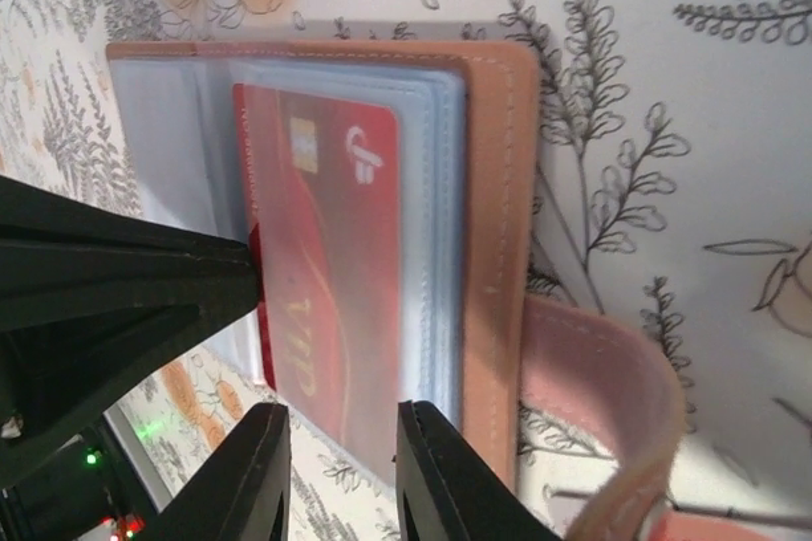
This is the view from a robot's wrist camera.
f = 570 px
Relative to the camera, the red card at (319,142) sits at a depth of 114 millimetres.
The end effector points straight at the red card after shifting 7 millimetres to the left and 38 millimetres up.
